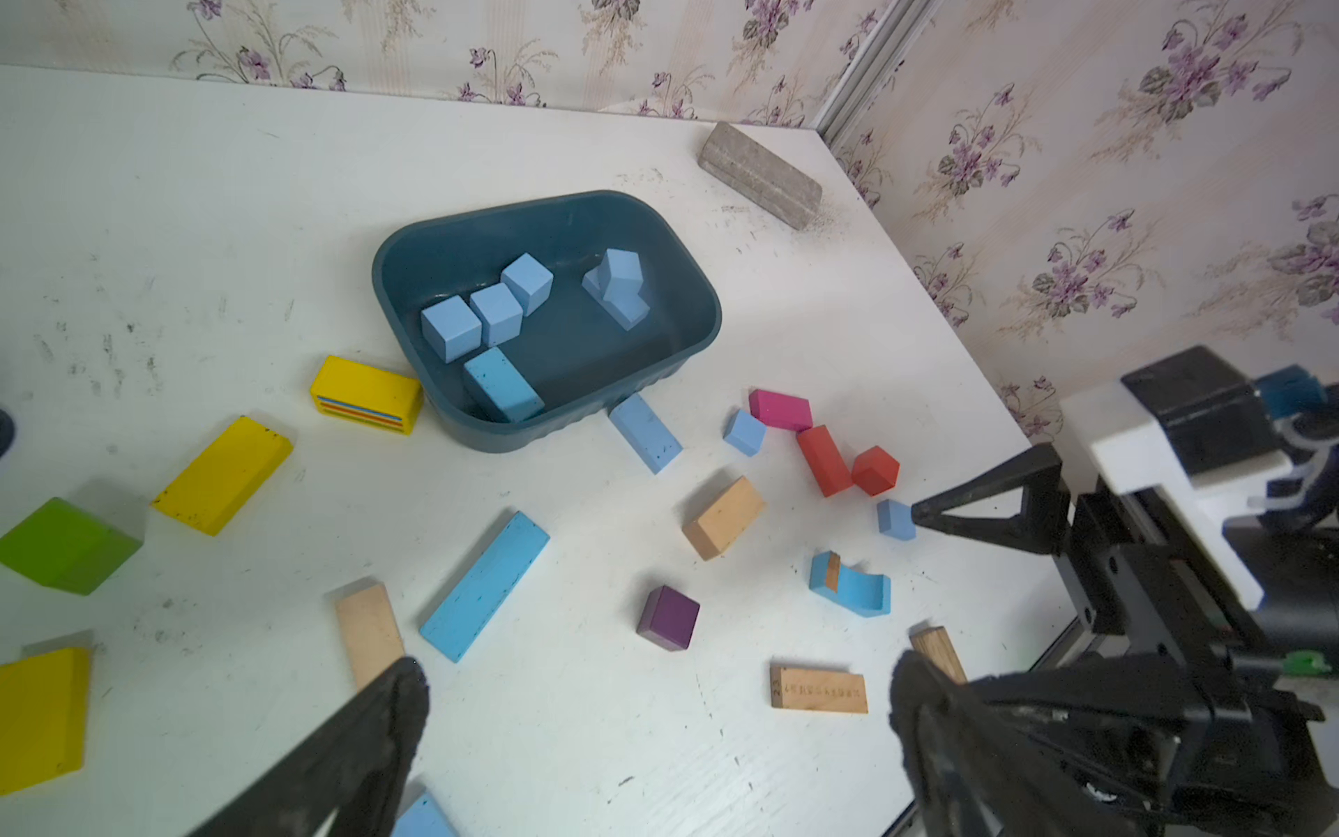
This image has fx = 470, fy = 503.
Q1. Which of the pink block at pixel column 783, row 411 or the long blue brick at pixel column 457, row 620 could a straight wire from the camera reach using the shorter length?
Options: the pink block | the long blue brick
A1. the long blue brick

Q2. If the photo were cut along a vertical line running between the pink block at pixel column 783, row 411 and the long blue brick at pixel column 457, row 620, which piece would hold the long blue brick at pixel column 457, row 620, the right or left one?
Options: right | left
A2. left

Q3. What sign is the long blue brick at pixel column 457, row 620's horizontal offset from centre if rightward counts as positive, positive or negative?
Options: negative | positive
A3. negative

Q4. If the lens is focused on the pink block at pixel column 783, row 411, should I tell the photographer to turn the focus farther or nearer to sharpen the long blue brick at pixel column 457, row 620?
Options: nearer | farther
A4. nearer

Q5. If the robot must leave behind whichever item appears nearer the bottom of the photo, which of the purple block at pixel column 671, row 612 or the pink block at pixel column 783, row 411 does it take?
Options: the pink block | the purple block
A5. the pink block

